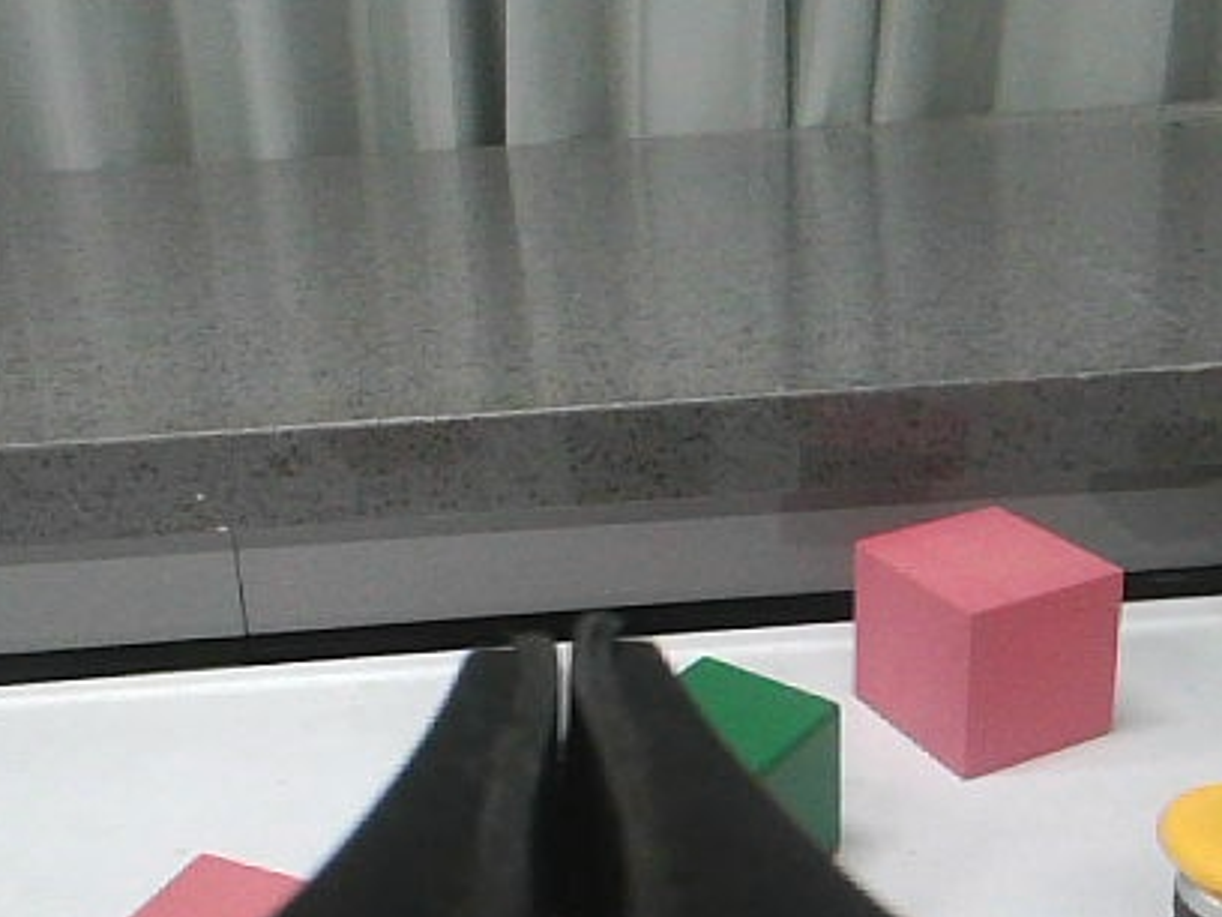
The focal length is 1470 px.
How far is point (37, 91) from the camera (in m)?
1.142
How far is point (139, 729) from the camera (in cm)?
52.4
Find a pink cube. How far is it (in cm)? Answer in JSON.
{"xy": [986, 615], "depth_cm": 44.8}
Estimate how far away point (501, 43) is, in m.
1.146
